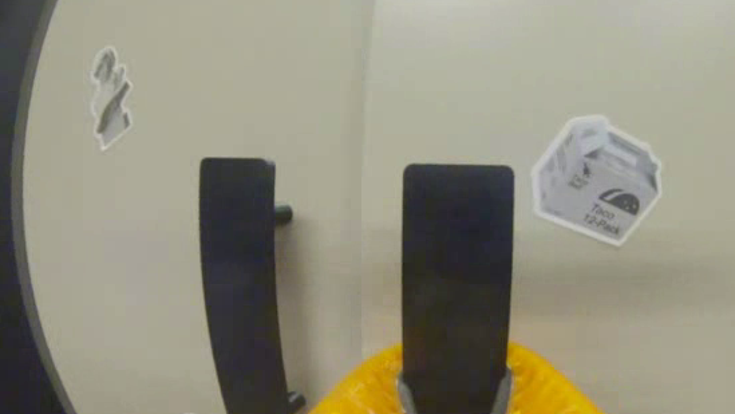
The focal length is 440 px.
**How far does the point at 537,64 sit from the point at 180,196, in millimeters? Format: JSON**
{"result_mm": 163}

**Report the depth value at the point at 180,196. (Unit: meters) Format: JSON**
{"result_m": 0.185}

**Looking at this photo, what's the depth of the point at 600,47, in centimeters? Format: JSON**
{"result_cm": 12.9}

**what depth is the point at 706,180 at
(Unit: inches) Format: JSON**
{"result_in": 4.8}

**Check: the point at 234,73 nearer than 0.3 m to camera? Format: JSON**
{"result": true}

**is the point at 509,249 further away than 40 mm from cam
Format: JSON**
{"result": true}

